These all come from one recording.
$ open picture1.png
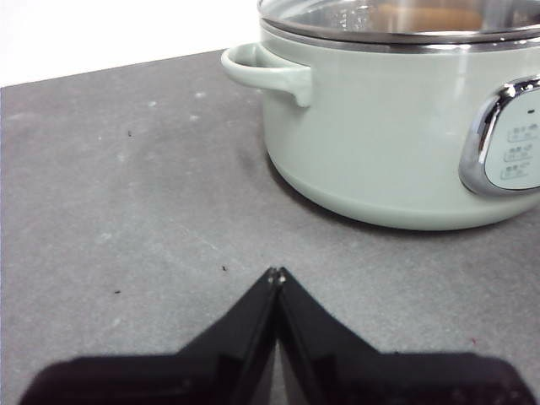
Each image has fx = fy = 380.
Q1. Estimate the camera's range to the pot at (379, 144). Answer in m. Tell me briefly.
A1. 0.222 metres or so.

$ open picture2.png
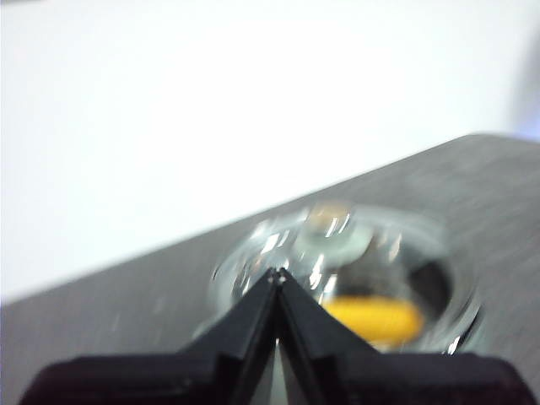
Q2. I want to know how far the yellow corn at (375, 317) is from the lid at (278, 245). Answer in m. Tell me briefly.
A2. 0.133 metres

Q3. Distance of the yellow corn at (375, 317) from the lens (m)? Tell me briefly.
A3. It's about 0.369 metres away.

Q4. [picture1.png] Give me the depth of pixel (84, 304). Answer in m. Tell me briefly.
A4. That's 0.253 metres.

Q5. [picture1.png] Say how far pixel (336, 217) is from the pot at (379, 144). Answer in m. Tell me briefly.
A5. Roughly 0.090 metres.

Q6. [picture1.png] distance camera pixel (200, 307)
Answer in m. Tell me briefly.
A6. About 0.243 metres.

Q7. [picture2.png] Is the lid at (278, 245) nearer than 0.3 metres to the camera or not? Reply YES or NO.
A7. NO

